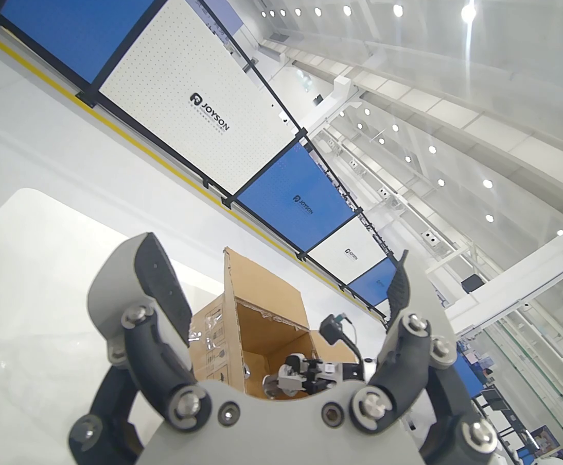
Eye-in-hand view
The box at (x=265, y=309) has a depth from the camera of 55 cm.
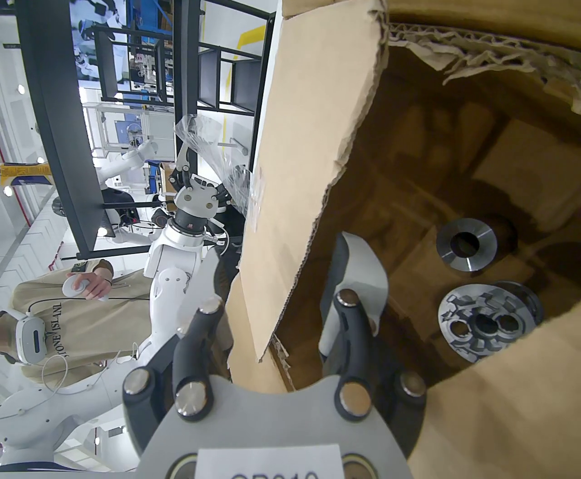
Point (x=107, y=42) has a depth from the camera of 108 cm.
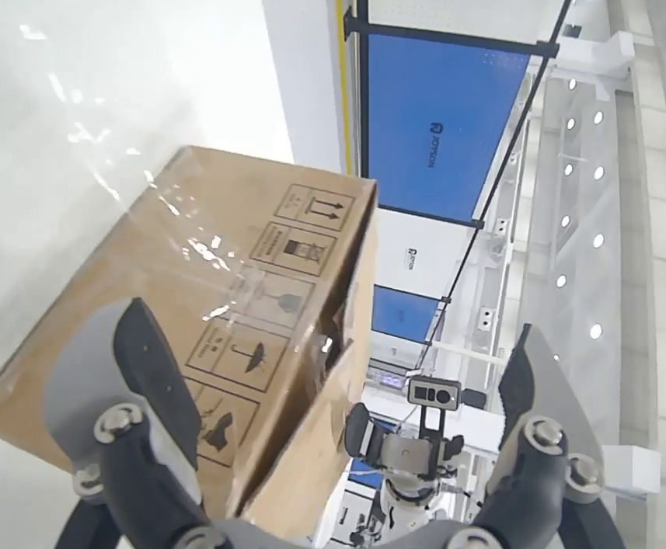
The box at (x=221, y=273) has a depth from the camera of 23 cm.
